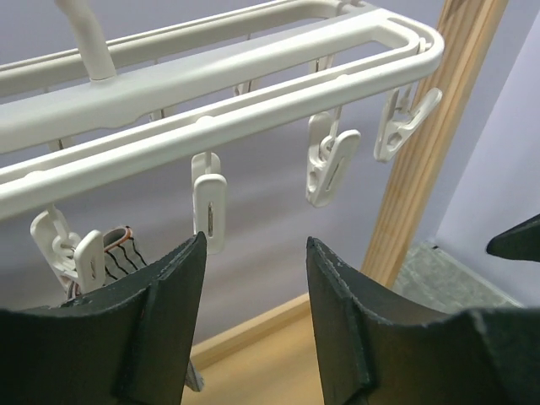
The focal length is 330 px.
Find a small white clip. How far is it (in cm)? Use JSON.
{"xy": [208, 183], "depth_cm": 15.1}
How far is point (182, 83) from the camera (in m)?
0.163
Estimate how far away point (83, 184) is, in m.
0.127
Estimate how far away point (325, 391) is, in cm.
10.0
